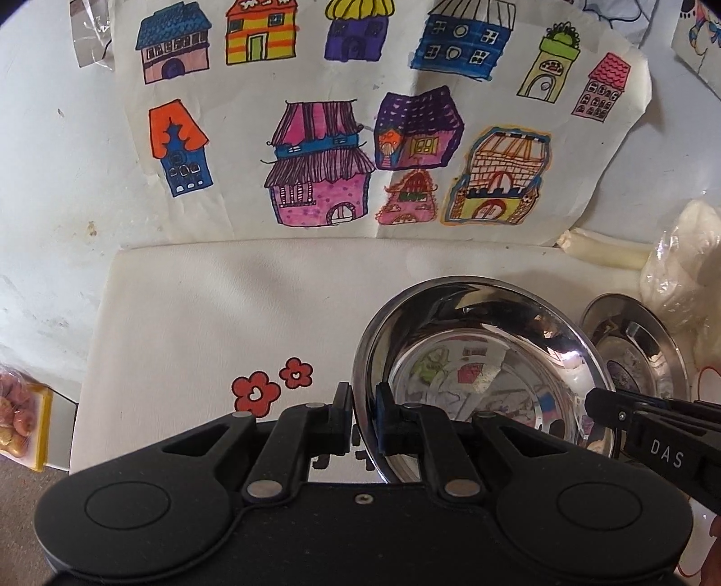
line length pixel (353, 133) to pixel (384, 344) (cm)	13.9
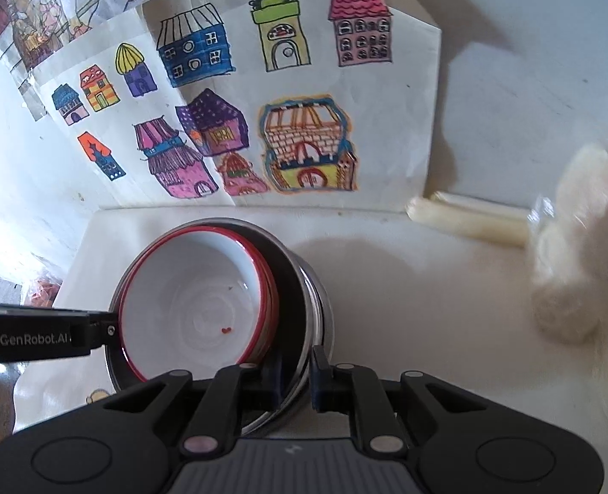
line length pixel (378, 293) to pixel (325, 383) (cm)	16.5
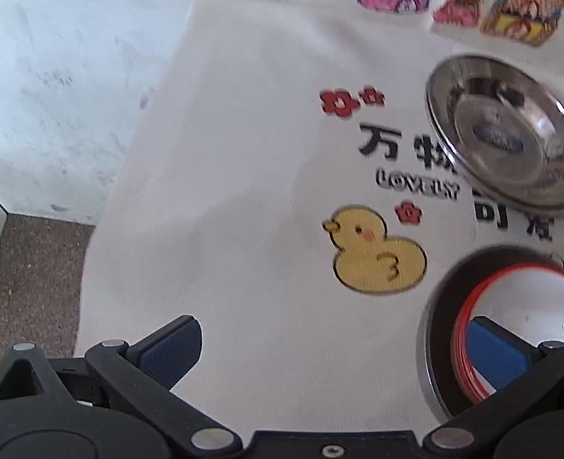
line length pixel (221, 199) to pixel (433, 125) (cm)	16.0
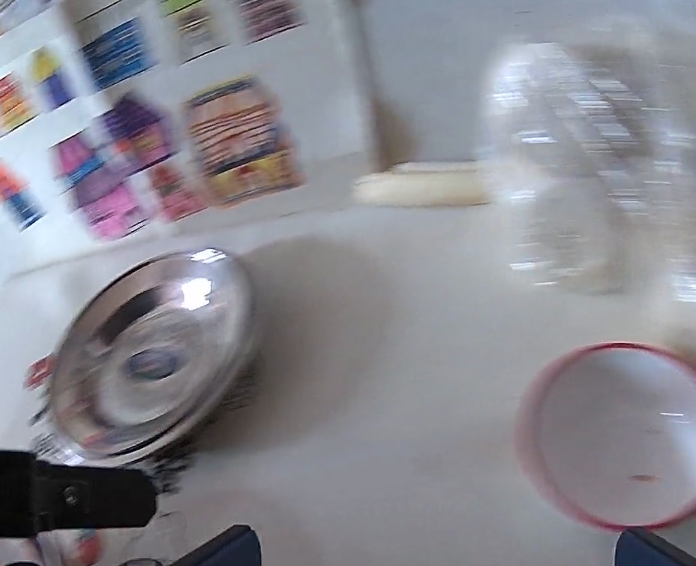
line length pixel (601, 383) to pixel (316, 38) (cm)	27.9
